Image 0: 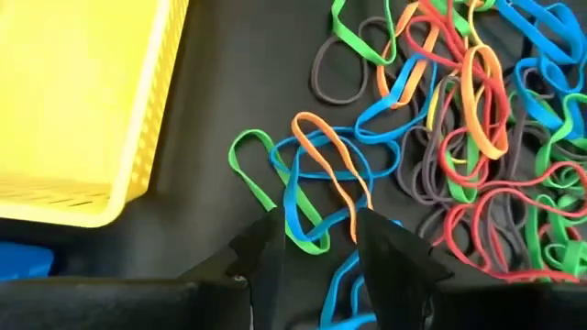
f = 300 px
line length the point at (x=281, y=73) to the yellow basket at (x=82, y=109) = 10.9 cm
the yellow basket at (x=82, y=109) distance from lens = 15.5 cm
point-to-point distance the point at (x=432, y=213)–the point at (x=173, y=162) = 15.3 cm
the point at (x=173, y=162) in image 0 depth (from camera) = 16.1 cm
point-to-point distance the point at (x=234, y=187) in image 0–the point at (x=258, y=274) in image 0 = 10.5 cm
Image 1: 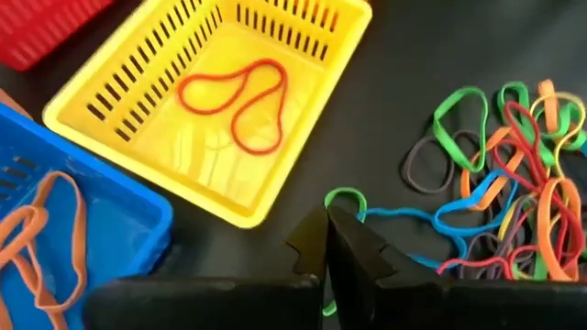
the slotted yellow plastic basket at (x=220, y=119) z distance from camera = 20.2 cm
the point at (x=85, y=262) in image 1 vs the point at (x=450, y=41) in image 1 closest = The point at (x=85, y=262) in image 1
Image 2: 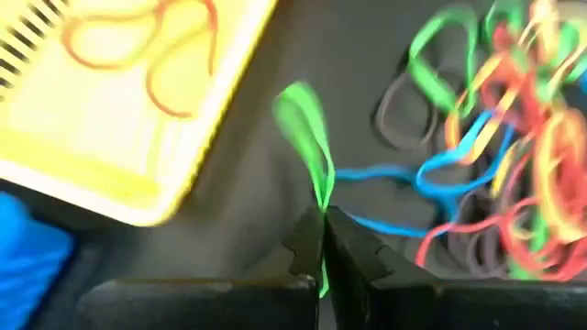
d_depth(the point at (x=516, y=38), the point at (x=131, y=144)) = 4.9 cm
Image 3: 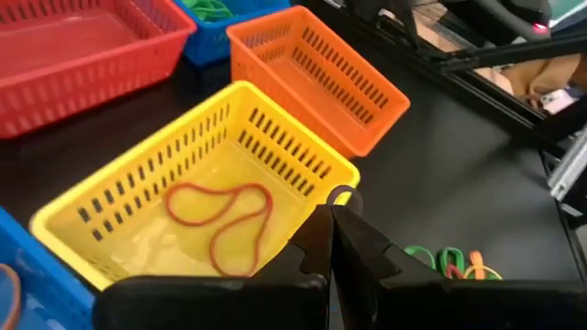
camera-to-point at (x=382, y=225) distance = 27.2 cm
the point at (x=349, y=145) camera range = 22.5 cm
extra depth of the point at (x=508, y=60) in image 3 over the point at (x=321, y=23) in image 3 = 10.5 cm
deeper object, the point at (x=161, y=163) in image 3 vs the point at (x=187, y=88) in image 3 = The point at (x=187, y=88) in image 3
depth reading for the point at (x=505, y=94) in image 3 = 49.9 cm
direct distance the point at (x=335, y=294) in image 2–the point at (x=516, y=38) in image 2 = 20.8 cm
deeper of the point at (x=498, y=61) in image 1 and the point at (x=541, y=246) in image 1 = The point at (x=498, y=61) in image 1
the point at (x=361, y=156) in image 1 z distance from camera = 21.0 cm
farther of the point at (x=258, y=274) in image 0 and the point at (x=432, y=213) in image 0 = The point at (x=432, y=213) in image 0
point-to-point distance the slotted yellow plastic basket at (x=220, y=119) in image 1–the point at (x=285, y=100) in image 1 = 4.8 cm
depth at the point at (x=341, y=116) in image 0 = 18.0 cm
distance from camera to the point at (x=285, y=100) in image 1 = 21.2 cm
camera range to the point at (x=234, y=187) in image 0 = 16.4 cm
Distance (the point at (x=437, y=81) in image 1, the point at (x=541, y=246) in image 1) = 13.7 cm
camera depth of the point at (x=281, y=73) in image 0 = 17.9 cm
